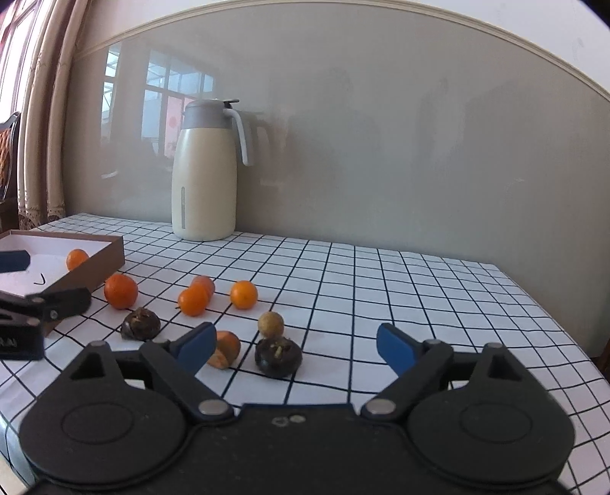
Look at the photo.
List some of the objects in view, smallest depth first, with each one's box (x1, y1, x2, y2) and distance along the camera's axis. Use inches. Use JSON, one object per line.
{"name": "brown round fruit", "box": [255, 336, 302, 378], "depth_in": 8.6}
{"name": "brown round fruit", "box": [120, 307, 161, 341], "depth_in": 9.4}
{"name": "small tan longan", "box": [258, 311, 284, 338], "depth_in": 10.4}
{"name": "orange fruit", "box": [104, 273, 138, 310], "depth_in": 10.8}
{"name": "orange fruit", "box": [177, 284, 209, 317], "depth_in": 11.3}
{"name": "orange fruit", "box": [230, 281, 258, 310], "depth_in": 12.2}
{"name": "orange fruit", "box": [66, 249, 89, 271], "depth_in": 12.6}
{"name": "orange fruit", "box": [191, 275, 215, 299], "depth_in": 12.9}
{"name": "cream thermos jug", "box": [172, 99, 249, 241], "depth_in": 19.7}

